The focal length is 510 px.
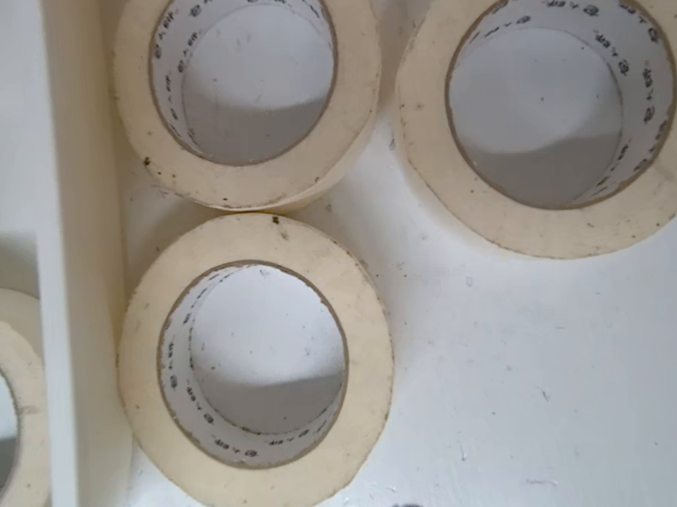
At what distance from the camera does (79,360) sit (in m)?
0.166

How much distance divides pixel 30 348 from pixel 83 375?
5.4 cm

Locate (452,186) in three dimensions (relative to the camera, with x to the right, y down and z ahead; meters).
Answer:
(0.043, -0.025, 0.208)

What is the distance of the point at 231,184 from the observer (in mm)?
209

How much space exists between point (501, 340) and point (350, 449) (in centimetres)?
8.5

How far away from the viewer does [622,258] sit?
0.793 feet

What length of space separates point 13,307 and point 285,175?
137mm

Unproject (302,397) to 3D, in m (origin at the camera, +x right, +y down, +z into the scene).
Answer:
(-0.018, 0.064, 0.244)

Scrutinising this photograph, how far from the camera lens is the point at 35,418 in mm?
204

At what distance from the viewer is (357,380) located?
20.7 centimetres

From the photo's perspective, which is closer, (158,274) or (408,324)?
(158,274)

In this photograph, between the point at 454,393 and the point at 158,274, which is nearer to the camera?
the point at 158,274

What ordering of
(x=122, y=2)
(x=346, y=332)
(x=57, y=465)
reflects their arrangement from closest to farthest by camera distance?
(x=57, y=465) → (x=346, y=332) → (x=122, y=2)

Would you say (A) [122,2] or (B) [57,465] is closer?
(B) [57,465]

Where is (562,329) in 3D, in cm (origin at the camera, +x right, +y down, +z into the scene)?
(9.7, 3.1, 24.1)

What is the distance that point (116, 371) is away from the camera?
0.672 feet

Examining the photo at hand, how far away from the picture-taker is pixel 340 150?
20.8 centimetres

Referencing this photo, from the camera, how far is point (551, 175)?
0.243 m

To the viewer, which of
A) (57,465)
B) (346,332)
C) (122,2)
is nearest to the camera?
(57,465)

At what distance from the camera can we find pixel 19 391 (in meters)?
0.203

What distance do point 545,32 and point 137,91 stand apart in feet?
0.601

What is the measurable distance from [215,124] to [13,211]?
112mm

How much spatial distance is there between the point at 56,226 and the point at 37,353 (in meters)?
0.074
